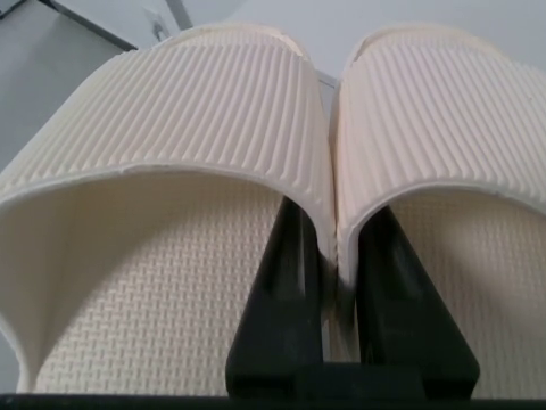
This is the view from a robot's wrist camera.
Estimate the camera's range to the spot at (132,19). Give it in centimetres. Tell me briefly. The distance between the lens and the spot at (132,19) is 134.5 cm.
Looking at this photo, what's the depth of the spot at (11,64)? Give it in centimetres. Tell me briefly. Along the camera's viewing axis, the spot at (11,64) is 172.9 cm out.
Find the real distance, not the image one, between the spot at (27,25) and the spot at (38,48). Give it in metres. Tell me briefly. The straight-line distance between the spot at (27,25) and the spot at (38,48) is 0.163 m.
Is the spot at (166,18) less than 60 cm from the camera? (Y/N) N
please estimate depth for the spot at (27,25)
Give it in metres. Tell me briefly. The range from the camera to the spot at (27,25) is 1.785 m.
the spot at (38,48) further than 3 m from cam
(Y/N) N
